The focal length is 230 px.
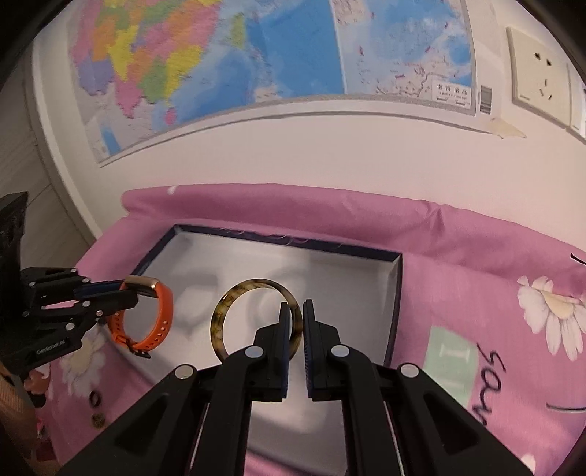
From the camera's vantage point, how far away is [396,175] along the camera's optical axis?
0.220m

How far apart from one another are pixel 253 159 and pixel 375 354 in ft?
0.895

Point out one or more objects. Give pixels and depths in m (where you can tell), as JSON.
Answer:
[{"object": "small black ring", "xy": [94, 398]}, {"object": "map", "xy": [256, 55]}, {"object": "pink flowered cloth", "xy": [494, 278]}, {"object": "box", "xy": [396, 311], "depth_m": 0.151}, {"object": "tortoiseshell bangle", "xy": [220, 322]}]

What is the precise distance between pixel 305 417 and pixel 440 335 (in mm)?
126

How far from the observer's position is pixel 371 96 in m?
0.171

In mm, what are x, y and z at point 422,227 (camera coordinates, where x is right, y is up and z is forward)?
(143, 29, 222)

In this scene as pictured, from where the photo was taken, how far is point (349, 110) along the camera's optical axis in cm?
19.1

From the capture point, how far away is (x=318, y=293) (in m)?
0.209

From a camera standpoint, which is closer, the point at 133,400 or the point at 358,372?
the point at 358,372

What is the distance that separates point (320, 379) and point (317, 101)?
0.242 metres

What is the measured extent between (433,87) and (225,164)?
294 mm

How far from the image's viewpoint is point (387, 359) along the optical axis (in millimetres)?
131

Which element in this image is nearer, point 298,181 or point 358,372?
point 358,372

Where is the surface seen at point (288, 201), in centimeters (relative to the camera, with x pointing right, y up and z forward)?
(-0.7, 6.6, 28.3)

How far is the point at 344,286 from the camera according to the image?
208mm

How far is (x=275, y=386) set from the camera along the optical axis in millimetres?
66

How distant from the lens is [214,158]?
1.014 ft
